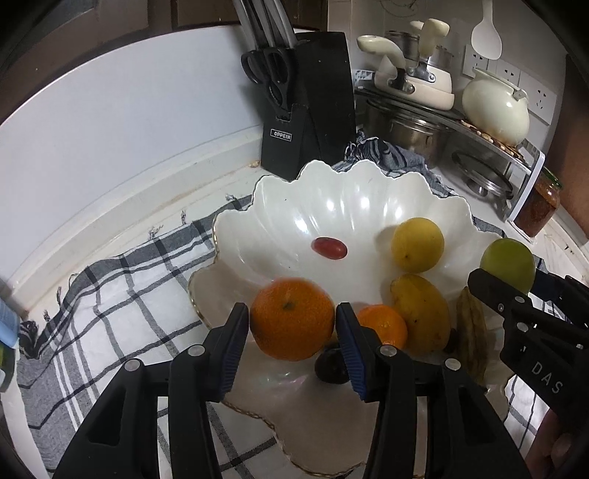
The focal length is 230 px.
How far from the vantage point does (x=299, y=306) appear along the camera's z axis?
0.11 metres

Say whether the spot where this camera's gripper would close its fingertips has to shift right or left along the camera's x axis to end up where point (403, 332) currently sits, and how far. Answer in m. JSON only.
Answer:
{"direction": "right", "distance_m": 0.080}

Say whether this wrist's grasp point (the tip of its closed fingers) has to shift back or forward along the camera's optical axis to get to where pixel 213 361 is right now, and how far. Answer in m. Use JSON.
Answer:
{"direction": "back", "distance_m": 0.059}

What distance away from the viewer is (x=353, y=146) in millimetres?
366

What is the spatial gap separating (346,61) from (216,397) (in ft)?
1.24

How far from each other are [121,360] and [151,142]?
0.892 feet

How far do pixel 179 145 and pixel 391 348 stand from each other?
345 mm

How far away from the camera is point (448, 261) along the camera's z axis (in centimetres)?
21.2

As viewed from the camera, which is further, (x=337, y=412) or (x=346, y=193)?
(x=346, y=193)

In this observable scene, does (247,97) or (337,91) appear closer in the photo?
(337,91)

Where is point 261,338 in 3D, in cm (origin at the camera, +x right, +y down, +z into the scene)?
(-1.5, 4.5, 10.9)

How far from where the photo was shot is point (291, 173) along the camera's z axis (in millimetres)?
323

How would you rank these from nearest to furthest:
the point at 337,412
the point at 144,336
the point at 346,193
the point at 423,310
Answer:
1. the point at 337,412
2. the point at 423,310
3. the point at 144,336
4. the point at 346,193

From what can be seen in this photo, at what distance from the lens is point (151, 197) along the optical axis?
0.907 ft

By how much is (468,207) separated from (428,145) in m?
0.23

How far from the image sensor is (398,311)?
0.16 meters

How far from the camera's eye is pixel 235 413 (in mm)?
137

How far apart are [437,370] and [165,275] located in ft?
0.81

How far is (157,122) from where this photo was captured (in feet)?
0.76

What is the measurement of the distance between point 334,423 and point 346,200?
0.707ft

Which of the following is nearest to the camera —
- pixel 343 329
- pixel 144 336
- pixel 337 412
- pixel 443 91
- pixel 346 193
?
pixel 343 329

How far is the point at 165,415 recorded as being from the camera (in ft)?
0.42

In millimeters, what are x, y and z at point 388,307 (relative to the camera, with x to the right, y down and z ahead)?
(70, 42, 151)

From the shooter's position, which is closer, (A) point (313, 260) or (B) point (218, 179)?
(A) point (313, 260)

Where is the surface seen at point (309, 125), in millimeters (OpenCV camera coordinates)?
(23, -166, 269)

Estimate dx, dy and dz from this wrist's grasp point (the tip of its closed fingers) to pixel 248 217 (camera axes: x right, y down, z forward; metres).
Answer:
(-0.038, -0.064, 0.065)

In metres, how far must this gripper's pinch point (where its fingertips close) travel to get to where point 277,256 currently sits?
0.09
